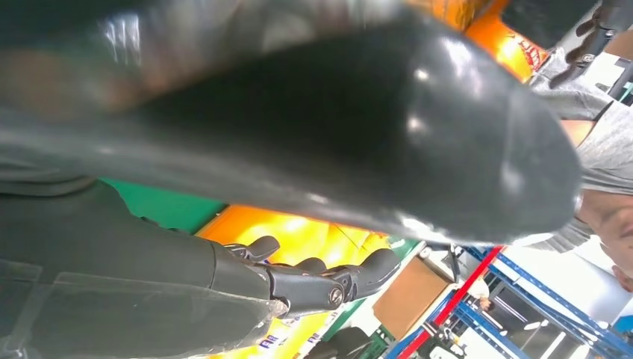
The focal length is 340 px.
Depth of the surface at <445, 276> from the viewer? Roughly 93.9 centimeters from the viewpoint.
